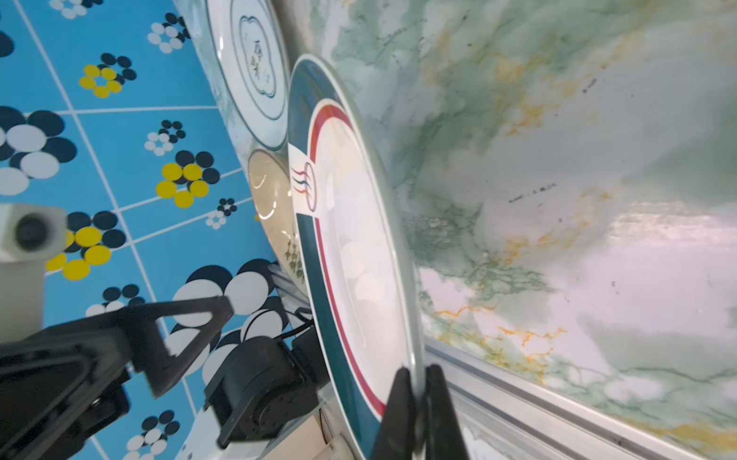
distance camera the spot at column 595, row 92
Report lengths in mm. It's 108 mm away.
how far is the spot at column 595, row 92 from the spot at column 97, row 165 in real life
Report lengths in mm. About 651 mm.
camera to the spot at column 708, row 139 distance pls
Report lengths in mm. Maybe 88 mm.
